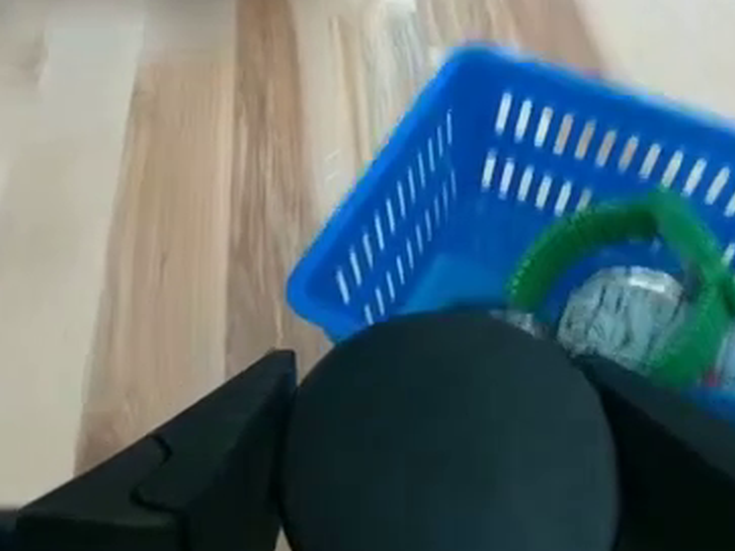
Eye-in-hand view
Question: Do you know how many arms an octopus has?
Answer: Eight arms

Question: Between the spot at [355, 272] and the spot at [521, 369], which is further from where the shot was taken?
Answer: The spot at [355, 272]

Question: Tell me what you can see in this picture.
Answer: I see a blue slotted plastic basket holding a green coiled item and a shiny silvery item on a wood-look surface, with a large dark rounded shape in front.

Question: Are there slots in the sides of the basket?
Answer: Yes, its sides have rows of narrow slots.

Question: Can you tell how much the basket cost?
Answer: No, I can't tell its price from the photo.

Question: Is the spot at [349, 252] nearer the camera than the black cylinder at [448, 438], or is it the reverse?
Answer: The black cylinder at [448, 438]

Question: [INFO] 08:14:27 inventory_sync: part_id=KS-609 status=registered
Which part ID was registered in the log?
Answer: KS-609

